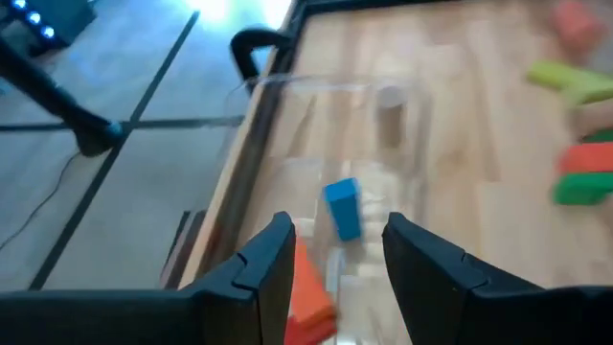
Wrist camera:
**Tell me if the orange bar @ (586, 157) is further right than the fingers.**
Yes.

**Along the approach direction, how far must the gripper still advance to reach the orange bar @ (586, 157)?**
~0.149 meters.

